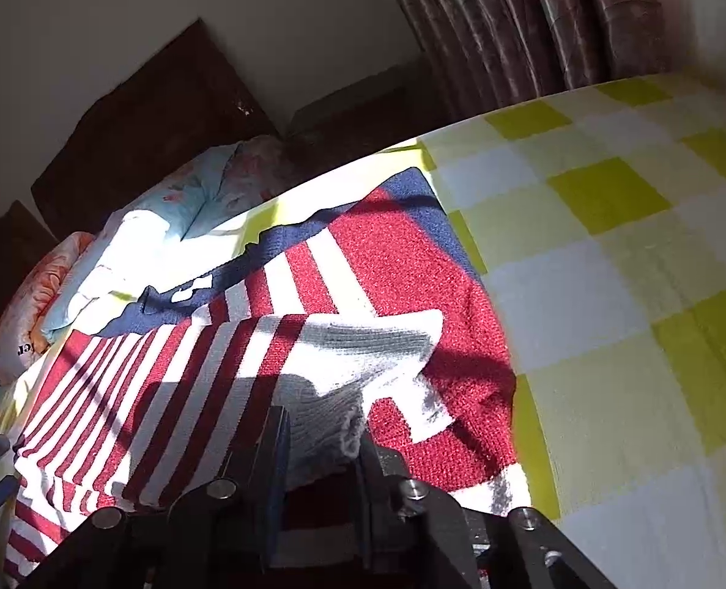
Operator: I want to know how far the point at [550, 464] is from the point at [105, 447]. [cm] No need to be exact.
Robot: 23 cm
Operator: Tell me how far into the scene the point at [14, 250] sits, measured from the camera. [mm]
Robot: It's about 1721 mm away.
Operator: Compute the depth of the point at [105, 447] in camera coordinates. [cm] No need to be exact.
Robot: Its depth is about 17 cm.
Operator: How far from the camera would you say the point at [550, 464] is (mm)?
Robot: Looks like 102 mm.
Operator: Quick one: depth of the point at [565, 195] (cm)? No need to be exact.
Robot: Estimated at 18 cm.
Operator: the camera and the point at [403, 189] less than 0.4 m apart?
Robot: yep
